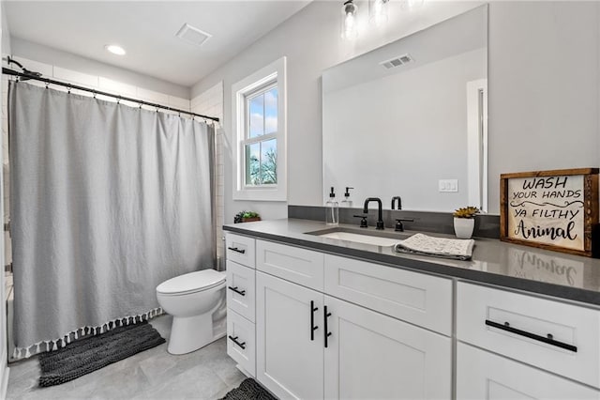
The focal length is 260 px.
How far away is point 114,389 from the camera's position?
1529 millimetres

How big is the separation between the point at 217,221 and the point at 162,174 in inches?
30.9

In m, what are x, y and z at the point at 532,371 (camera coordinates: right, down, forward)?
(0.57, 0.42, 0.64)

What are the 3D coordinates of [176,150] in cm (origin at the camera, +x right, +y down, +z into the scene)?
(-121, -48, 259)

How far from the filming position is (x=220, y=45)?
7.75ft

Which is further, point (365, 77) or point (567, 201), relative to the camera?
point (365, 77)

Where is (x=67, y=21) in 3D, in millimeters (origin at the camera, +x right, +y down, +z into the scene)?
(-1765, -1353, 1996)

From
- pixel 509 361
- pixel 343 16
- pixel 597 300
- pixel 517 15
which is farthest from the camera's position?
pixel 343 16

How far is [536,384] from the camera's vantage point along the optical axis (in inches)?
25.0

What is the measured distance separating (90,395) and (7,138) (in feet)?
6.16

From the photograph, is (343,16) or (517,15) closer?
(517,15)

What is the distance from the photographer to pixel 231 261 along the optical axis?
160 centimetres

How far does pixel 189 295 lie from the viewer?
6.02ft

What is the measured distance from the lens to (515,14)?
1104mm

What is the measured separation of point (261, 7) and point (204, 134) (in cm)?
134

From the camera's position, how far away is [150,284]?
2.36 meters

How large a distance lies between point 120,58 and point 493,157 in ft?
10.4

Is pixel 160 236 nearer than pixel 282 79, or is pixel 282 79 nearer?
pixel 282 79

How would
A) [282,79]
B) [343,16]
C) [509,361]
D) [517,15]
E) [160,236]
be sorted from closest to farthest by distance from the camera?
[509,361] → [517,15] → [343,16] → [282,79] → [160,236]

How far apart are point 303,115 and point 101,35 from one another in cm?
182

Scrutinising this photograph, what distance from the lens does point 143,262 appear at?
234cm

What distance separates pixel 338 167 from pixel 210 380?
153 centimetres

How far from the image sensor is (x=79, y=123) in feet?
6.74
